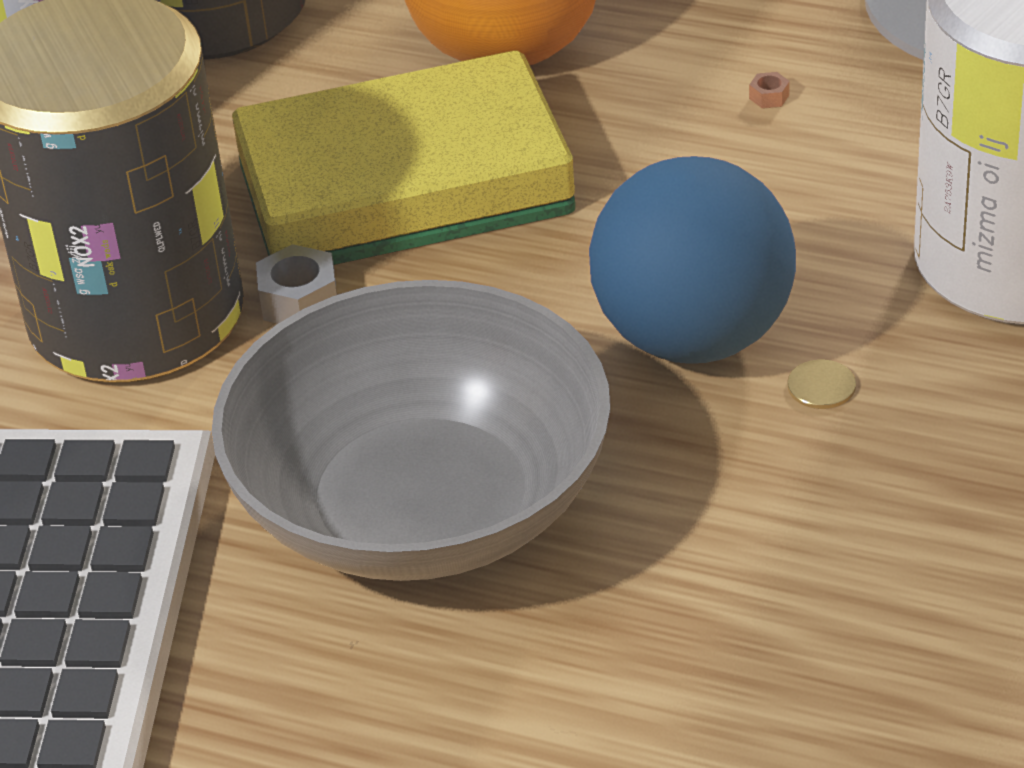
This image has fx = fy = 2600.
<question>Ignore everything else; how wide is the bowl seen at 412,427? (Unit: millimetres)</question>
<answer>118</answer>
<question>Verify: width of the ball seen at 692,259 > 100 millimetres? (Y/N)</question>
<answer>N.</answer>
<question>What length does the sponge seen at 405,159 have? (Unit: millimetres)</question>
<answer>110</answer>
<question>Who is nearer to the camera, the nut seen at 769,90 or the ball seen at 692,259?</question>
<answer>ball</answer>
